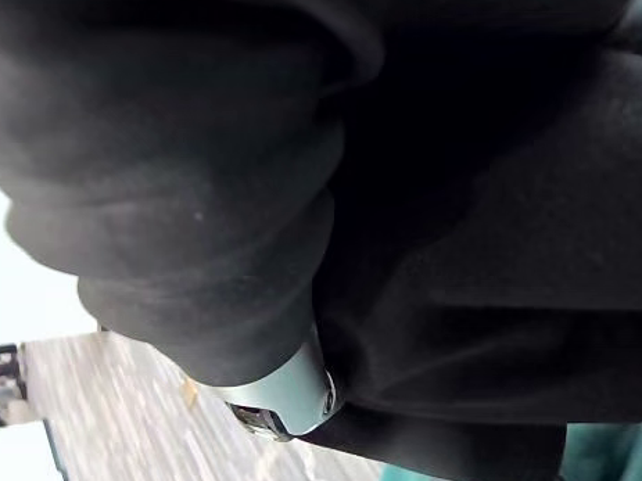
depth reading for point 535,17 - 6.3 cm
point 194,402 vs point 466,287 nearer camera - point 466,287
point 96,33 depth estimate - 4.4 cm
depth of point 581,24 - 6.6 cm
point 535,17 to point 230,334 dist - 6.8 cm
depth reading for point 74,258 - 5.9 cm
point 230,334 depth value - 6.9 cm
